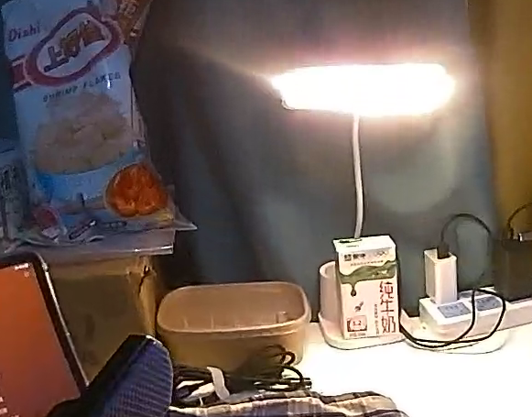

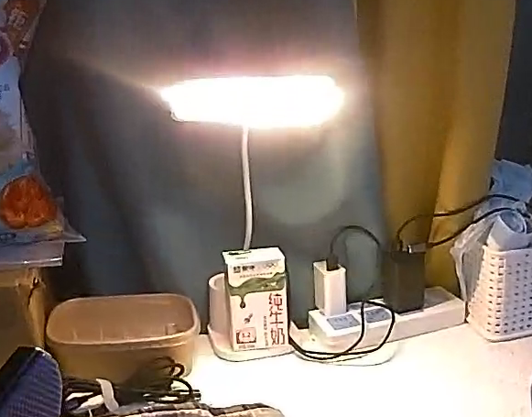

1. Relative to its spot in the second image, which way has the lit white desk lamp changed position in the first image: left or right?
right
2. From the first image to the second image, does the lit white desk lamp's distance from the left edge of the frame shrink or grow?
shrink
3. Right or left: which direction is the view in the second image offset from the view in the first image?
right
